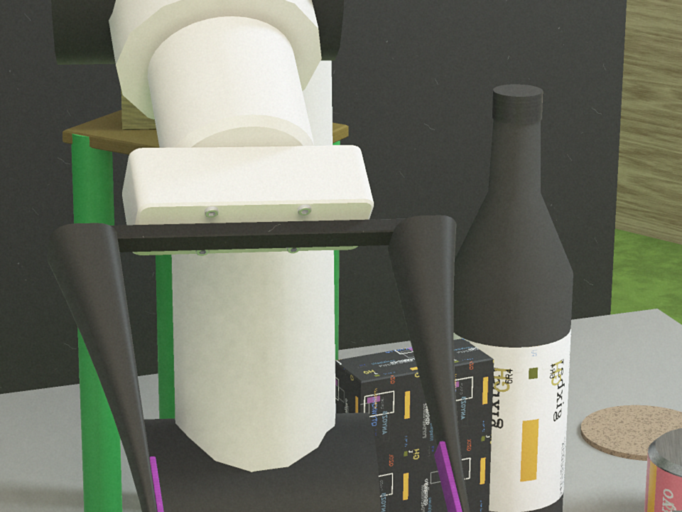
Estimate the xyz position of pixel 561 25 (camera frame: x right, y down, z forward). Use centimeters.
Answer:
(18.7, -19.5, 179.3)

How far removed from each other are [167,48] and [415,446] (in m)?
0.471

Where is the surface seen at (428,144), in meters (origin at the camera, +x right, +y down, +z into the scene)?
(0.074, -0.094, 1.783)

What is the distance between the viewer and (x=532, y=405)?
130.1cm

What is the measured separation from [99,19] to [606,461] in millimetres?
771

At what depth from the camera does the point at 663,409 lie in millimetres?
1572

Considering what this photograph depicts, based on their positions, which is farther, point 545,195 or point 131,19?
point 545,195

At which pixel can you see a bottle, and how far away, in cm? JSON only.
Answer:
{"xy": [519, 311], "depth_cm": 127.9}

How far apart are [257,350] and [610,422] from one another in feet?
1.976

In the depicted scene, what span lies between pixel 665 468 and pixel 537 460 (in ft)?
0.364

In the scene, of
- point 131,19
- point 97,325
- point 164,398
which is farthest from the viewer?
point 164,398

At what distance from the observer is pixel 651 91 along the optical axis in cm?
470.1

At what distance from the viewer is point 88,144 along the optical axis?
1.257 meters

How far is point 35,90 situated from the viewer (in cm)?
164.7

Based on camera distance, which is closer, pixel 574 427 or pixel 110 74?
pixel 574 427

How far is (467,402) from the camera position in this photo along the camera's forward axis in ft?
3.986

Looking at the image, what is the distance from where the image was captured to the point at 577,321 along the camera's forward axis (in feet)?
5.770

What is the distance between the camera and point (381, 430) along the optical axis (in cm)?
119.5
